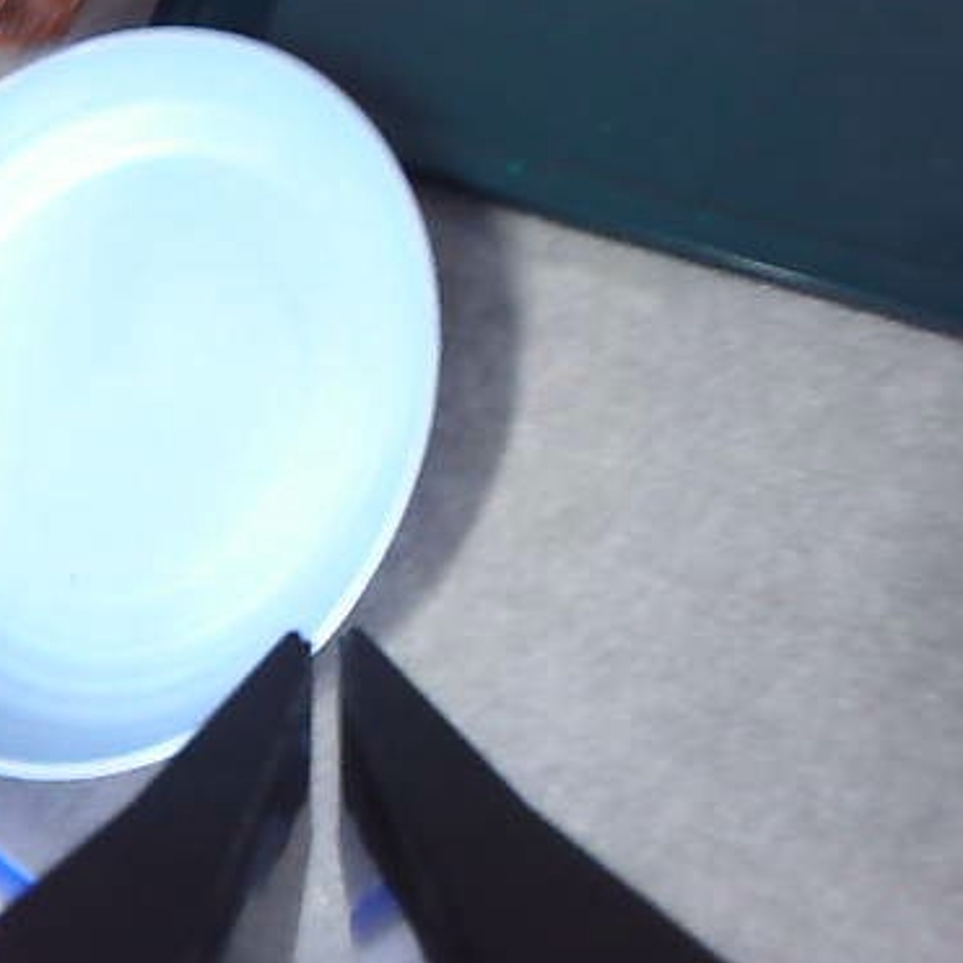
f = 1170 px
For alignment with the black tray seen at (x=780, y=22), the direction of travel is right.
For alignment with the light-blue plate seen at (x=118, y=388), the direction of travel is left.
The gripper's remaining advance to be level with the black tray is 18 centimeters.
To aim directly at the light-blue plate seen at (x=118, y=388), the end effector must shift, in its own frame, down.
